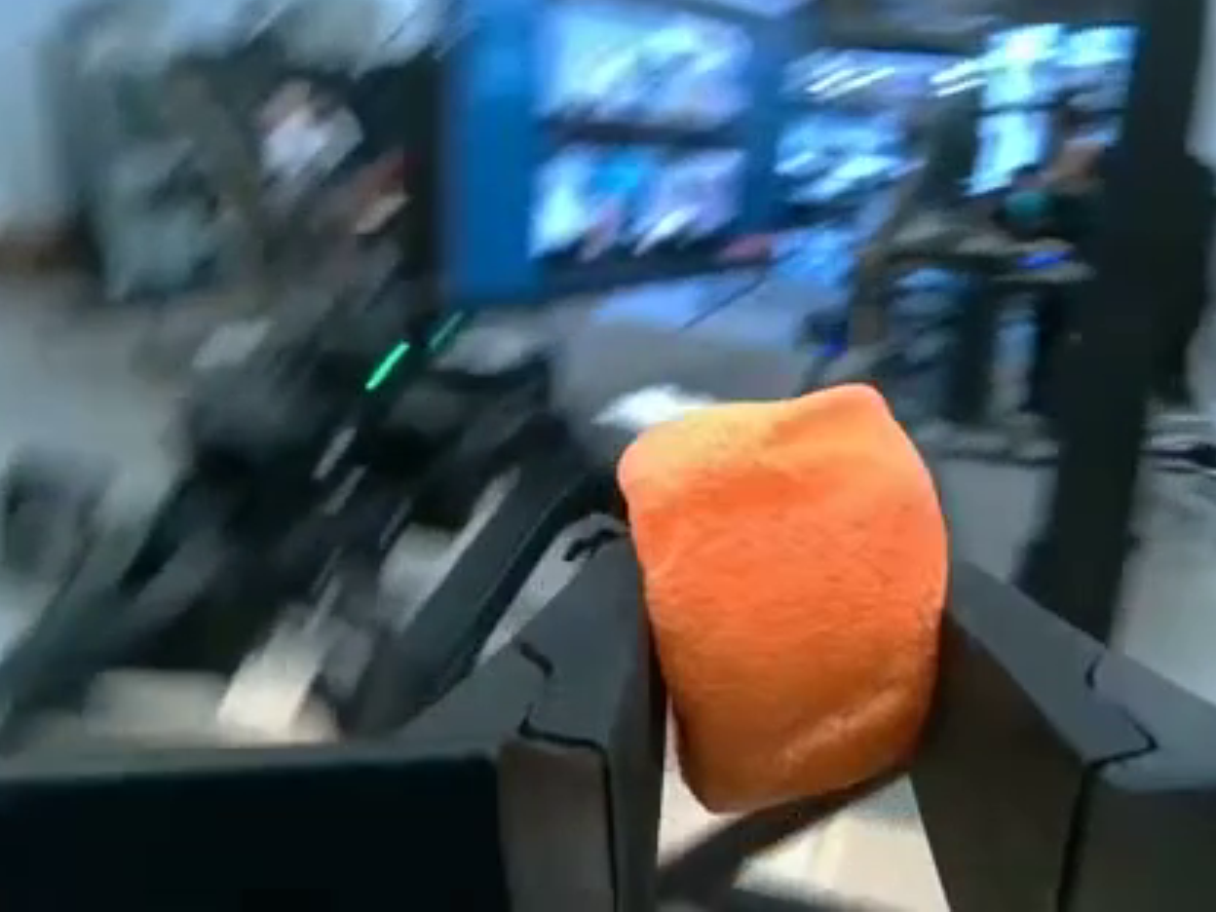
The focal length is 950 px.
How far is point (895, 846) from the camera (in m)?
0.605
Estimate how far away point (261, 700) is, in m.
0.367
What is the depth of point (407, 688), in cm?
37.3
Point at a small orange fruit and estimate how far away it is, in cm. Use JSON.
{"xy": [790, 586], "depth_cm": 8.7}
